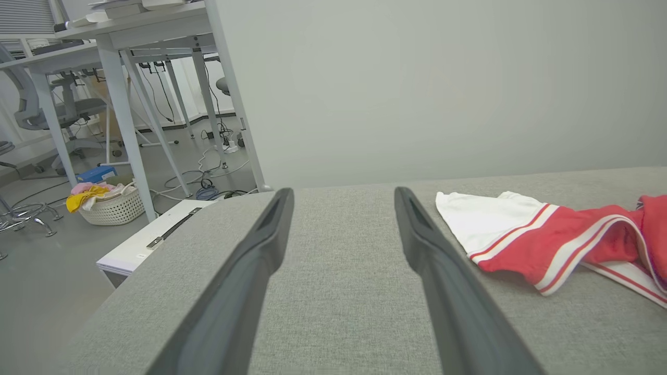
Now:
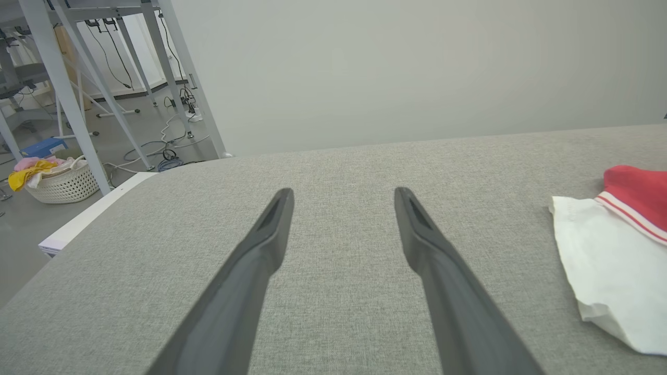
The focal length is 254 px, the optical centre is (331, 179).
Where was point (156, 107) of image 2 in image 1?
[193, 139]
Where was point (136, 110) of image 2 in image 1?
[175, 141]
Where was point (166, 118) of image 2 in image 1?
[202, 149]
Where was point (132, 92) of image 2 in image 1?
[172, 125]
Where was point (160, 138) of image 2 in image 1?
[198, 168]
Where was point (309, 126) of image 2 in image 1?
[340, 163]
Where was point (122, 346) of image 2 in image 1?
hidden
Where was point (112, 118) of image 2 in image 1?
[155, 148]
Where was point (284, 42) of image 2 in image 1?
[322, 93]
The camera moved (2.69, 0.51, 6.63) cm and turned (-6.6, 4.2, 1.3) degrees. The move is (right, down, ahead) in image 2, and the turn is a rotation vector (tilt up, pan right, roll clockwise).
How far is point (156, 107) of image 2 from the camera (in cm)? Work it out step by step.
Same point in image 1: (193, 139)
Lens distortion: small
Corrected for the turn = (193, 139) rotated by (6.6, -4.2, -1.3) degrees = (163, 109)
Disparity in x = 163 - 156 = 7 px, too small to triangulate
Estimated depth ≈ 209.6 cm
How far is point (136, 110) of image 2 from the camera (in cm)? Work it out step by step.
Same point in image 1: (175, 141)
Lens distortion: small
Corrected for the turn = (175, 141) rotated by (6.6, -4.2, -1.3) degrees = (143, 112)
Disparity in x = 143 - 136 = 7 px, too small to triangulate
Estimated depth ≈ 204.1 cm
